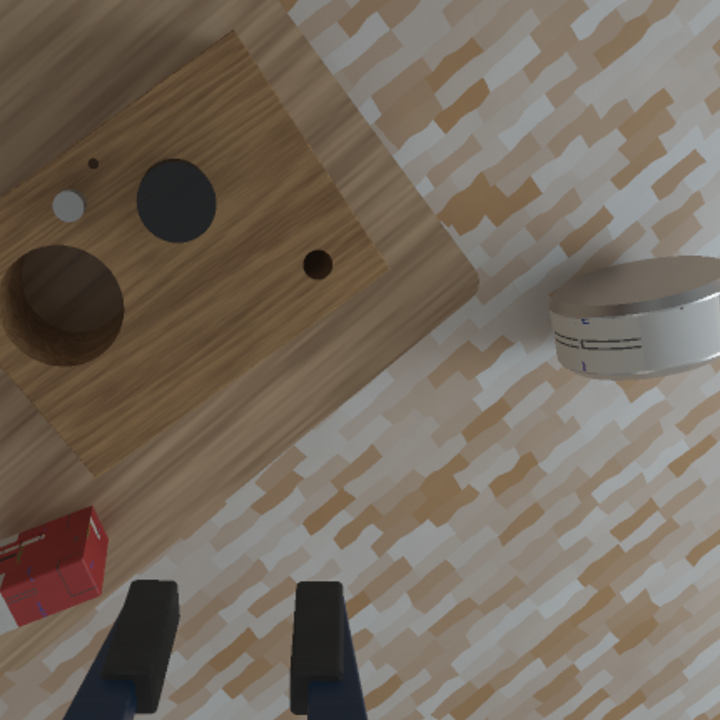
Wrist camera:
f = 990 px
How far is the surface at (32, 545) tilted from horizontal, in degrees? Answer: 90 degrees
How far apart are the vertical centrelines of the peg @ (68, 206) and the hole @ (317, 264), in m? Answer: 0.098 m
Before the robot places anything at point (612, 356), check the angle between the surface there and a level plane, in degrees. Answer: 46 degrees
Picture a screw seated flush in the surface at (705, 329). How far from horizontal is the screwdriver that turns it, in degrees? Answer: 80 degrees
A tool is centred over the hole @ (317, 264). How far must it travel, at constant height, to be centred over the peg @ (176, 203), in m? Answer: 0.062 m
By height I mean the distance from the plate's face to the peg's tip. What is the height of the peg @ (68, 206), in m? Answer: 0.014 m
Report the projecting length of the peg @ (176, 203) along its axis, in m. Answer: 0.035 m
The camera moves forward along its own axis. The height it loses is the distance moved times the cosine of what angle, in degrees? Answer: 17 degrees
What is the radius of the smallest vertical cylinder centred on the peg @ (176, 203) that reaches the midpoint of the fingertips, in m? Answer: 0.037 m
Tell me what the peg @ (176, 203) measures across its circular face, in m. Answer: 0.028 m
